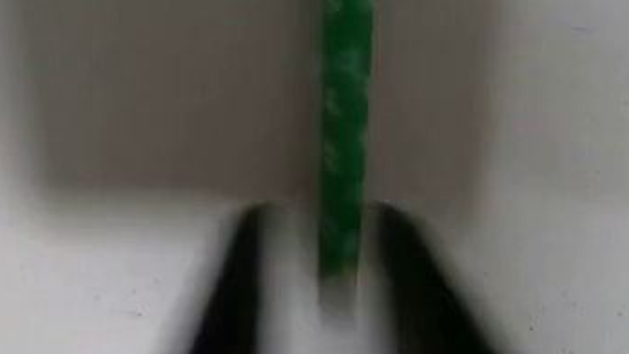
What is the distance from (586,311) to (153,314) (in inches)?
4.36

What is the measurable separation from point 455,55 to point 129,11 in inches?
2.68

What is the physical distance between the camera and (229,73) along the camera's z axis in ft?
0.41

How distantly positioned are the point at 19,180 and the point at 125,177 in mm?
24

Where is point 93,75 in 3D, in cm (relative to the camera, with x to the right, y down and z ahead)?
(-4.6, -2.1, 12.4)

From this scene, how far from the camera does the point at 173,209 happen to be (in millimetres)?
136

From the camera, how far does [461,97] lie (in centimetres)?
13.4

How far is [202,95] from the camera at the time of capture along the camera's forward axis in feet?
0.42

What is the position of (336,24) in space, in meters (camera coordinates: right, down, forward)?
(0.004, -0.027, 0.111)

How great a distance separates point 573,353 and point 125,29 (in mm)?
136

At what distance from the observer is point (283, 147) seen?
0.13 metres

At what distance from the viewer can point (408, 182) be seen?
0.454 feet

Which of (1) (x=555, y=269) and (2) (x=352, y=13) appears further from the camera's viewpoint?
(1) (x=555, y=269)

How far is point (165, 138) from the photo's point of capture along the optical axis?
0.13 meters

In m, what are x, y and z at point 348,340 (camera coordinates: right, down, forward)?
(0.009, 0.042, 0.149)

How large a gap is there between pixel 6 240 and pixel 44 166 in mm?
22

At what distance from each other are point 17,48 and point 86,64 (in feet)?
0.05

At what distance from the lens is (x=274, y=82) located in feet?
0.42

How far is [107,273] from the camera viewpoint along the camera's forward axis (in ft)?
0.46

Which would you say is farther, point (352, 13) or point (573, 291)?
point (573, 291)
